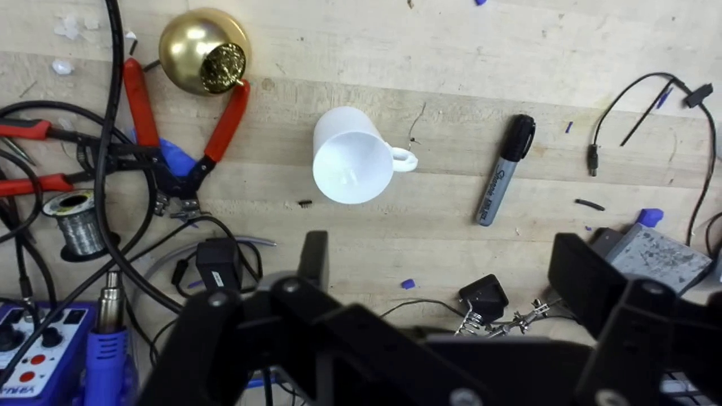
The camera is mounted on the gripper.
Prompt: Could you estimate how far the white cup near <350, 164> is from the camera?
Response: That's 14.5 inches.

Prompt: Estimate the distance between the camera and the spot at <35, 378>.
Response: About 15.8 inches from the camera.

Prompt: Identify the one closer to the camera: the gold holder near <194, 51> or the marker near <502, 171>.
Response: The nearer one is the gold holder.

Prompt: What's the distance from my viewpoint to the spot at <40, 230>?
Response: Its depth is about 17.5 inches.

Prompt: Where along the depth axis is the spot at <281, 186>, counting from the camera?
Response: It's 18.1 inches away.

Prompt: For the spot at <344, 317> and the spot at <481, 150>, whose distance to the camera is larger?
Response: That's the spot at <481, 150>.

